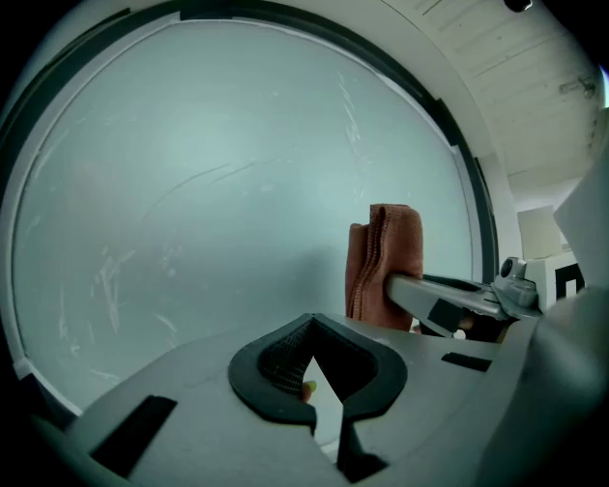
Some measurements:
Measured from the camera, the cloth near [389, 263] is 12.2 cm away.
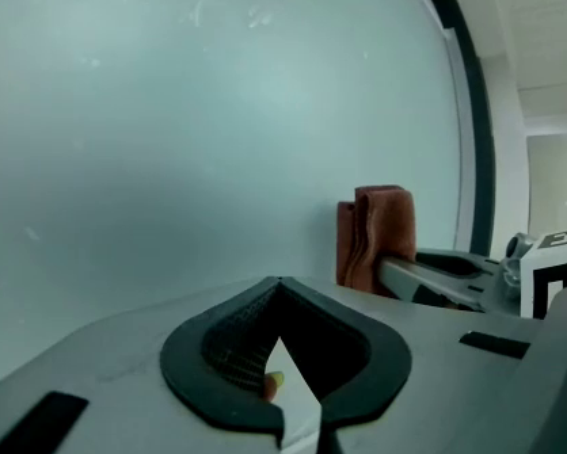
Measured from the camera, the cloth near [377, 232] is 18.0 cm away.
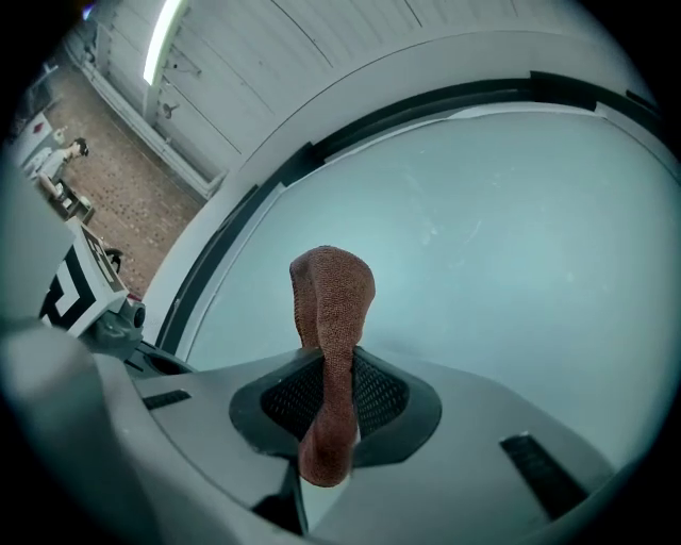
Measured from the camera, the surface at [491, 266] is 13.3 cm away.
